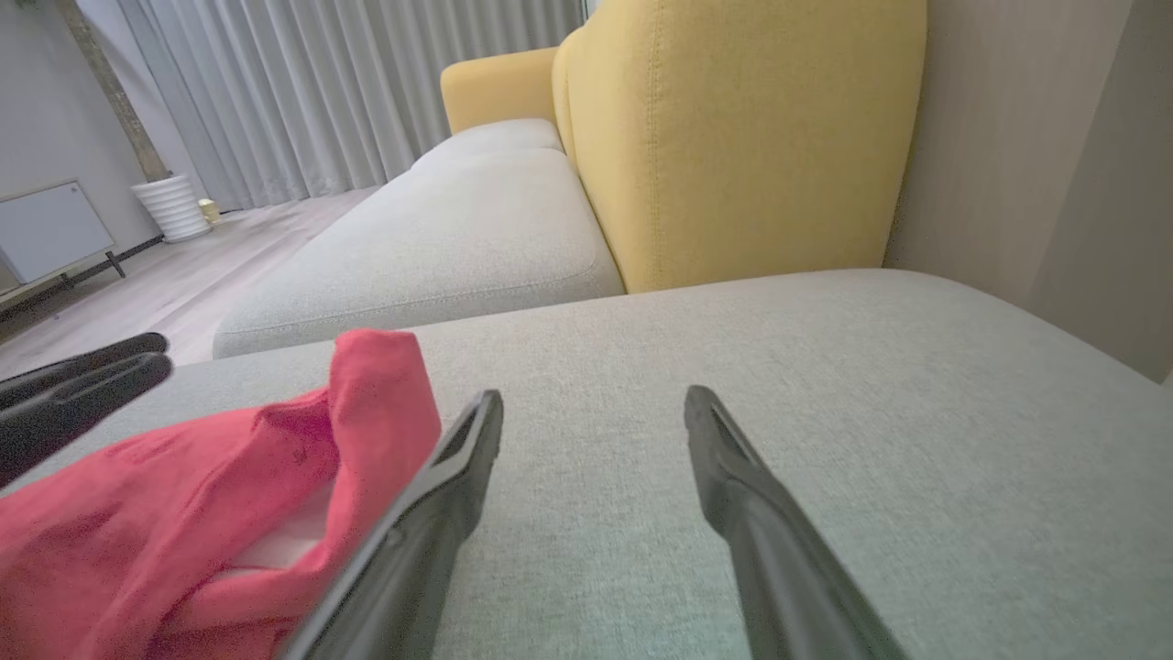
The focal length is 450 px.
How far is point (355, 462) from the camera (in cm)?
14.5
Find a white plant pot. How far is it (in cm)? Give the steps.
Pixel: (165, 195)
Opposite edges: (153, 216), (195, 197)
Size in pixels = sqrt((195 - 153)**2 + (216 - 197)**2) = 46 px
True size ~ 27.3 cm
Depth = focal length * true size / size in pixels = 450 * 27.3 / 46 = 267.1 cm
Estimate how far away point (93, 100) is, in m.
2.451
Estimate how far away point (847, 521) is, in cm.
18.7
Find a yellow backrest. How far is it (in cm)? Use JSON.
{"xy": [735, 102], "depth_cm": 42.8}
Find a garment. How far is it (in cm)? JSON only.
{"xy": [132, 534], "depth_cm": 18.0}
